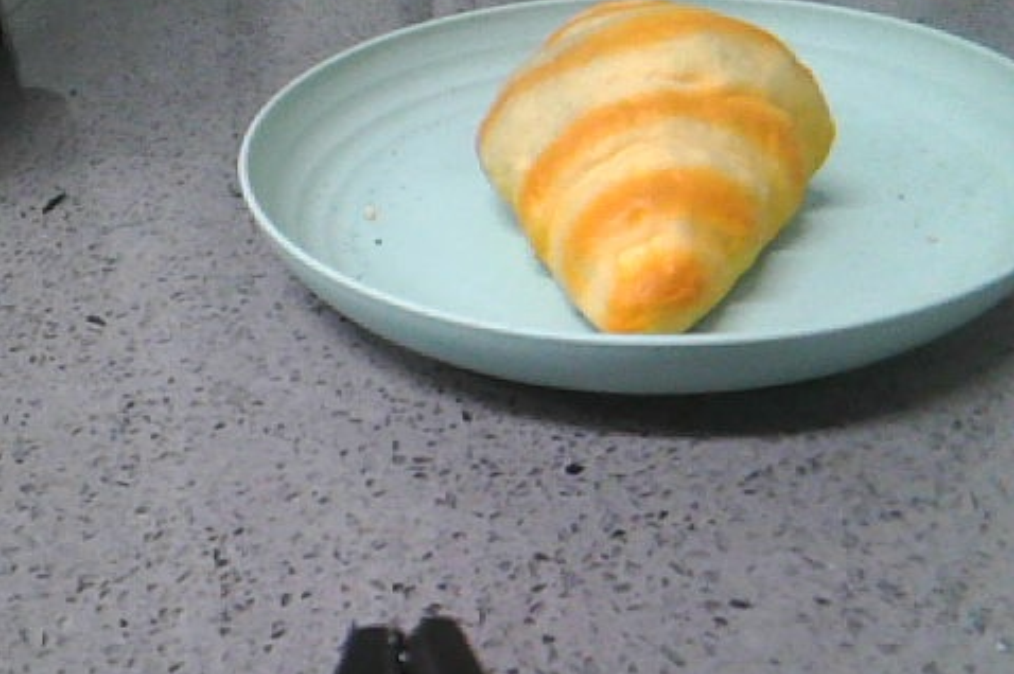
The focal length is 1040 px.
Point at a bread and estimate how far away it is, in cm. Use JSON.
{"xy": [662, 134], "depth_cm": 22.7}
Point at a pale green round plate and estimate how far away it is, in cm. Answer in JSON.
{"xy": [949, 187], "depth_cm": 26.8}
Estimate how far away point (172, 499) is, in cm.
20.5
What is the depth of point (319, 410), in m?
0.224
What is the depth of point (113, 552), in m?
0.194
